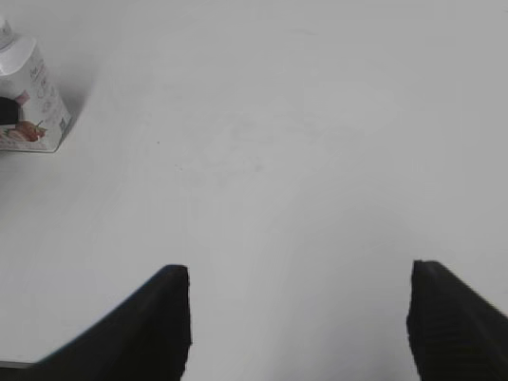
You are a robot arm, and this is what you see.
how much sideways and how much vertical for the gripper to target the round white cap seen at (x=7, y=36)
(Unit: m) 0.234 left / 0.036 up
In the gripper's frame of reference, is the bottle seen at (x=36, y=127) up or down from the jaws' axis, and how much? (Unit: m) 0.044 down
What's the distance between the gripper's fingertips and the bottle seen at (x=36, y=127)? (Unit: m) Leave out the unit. 0.404
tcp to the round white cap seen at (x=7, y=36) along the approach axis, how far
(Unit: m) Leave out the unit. 0.311
